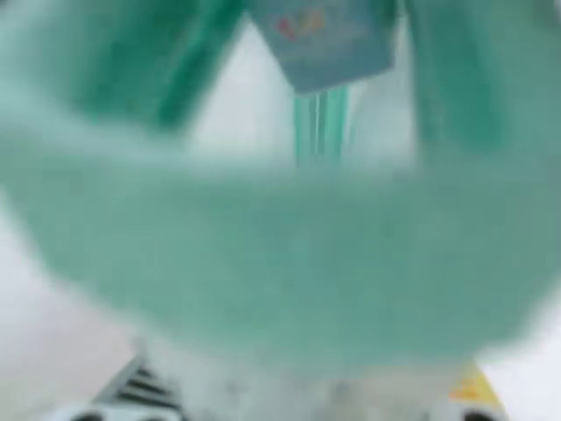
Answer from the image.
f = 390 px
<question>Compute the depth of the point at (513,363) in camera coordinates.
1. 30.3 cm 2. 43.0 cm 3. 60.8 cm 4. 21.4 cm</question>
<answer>4. 21.4 cm</answer>
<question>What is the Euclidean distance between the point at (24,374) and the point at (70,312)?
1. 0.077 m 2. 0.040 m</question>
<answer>2. 0.040 m</answer>
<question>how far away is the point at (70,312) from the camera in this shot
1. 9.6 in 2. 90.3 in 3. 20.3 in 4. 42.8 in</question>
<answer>1. 9.6 in</answer>
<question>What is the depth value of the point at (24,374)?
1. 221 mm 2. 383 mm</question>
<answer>1. 221 mm</answer>
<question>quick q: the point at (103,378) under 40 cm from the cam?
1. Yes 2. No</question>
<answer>1. Yes</answer>
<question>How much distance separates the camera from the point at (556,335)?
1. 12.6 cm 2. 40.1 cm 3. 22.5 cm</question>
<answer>3. 22.5 cm</answer>
